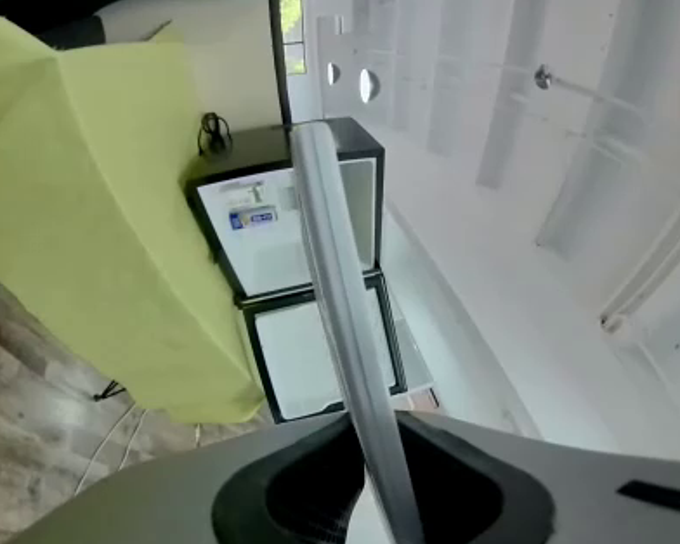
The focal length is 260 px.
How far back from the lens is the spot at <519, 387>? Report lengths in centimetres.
144.3 centimetres

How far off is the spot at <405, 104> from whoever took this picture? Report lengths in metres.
3.504 metres

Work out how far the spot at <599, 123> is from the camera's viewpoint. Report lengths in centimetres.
137.6 centimetres

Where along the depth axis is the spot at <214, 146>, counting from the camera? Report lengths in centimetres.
73.0 centimetres

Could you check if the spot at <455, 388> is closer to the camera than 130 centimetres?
nope

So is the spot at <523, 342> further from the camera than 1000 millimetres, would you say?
yep

